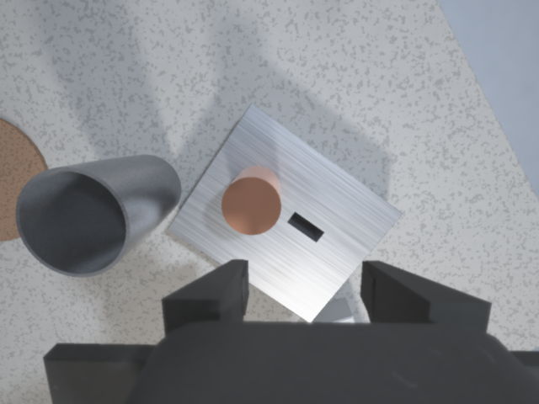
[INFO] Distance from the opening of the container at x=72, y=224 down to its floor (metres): 0.082
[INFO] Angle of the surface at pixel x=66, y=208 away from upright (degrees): 1
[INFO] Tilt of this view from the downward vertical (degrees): 14
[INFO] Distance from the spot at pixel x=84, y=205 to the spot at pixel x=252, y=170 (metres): 0.107
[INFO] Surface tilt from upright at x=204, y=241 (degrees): 90
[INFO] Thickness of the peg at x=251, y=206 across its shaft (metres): 0.030
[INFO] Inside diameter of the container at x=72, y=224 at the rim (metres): 0.050
